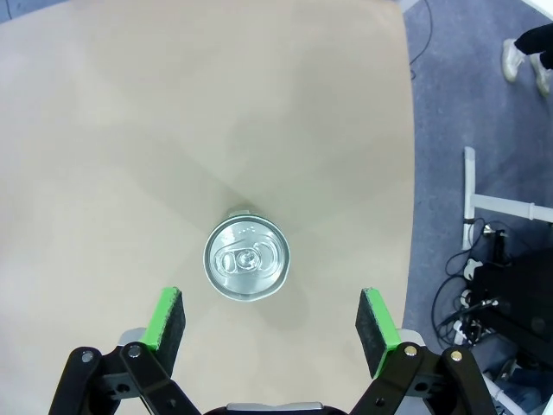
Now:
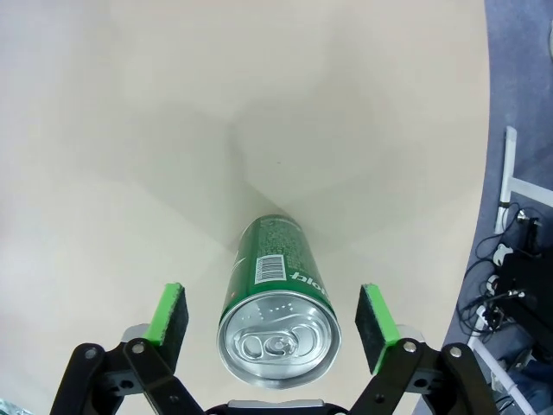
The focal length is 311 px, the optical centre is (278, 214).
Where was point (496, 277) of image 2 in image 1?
[469, 291]
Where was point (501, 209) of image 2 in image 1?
[466, 226]
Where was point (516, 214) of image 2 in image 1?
[482, 229]
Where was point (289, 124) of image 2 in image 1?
[249, 134]
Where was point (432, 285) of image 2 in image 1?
[380, 262]
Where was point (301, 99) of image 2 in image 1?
[259, 115]
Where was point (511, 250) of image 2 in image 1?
[481, 263]
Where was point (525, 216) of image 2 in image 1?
[491, 230]
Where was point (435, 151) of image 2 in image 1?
[367, 149]
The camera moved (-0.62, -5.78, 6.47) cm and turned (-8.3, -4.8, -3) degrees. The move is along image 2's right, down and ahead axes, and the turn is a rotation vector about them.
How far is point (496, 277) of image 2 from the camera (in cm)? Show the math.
Same point in image 1: (469, 291)
Lens distortion: too large to triangulate
Estimated depth ≈ 131.0 cm
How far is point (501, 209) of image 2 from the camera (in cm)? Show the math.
Same point in image 1: (466, 226)
Lens distortion: too large to triangulate
Estimated depth ≈ 123.2 cm
